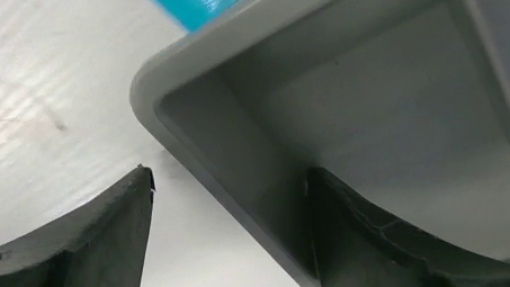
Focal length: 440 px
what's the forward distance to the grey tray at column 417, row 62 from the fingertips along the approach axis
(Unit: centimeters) I'd say 0.8 centimeters.
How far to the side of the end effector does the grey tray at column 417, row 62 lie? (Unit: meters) Around 0.052 meters right.
